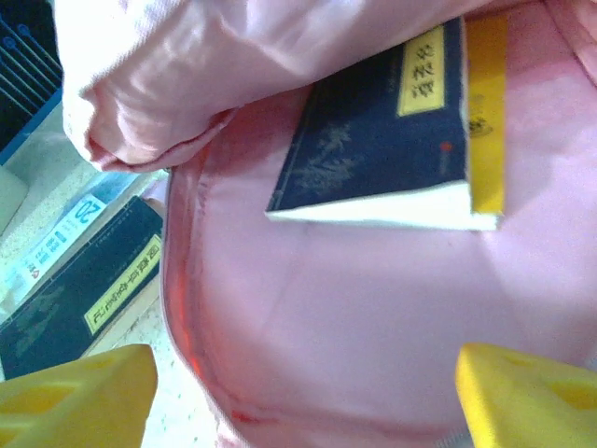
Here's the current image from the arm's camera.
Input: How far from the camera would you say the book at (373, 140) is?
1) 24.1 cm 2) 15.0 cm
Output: 1) 24.1 cm
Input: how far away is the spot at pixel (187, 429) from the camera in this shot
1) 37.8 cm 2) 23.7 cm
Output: 2) 23.7 cm
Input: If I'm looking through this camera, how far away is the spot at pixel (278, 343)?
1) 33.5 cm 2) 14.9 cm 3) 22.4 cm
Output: 3) 22.4 cm
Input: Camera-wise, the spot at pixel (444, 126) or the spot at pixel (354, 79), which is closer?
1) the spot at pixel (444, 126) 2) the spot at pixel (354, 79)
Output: 1) the spot at pixel (444, 126)
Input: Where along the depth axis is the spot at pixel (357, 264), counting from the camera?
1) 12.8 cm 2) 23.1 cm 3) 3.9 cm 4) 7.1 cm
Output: 2) 23.1 cm
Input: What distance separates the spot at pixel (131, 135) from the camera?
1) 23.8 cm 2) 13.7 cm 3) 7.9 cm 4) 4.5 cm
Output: 1) 23.8 cm
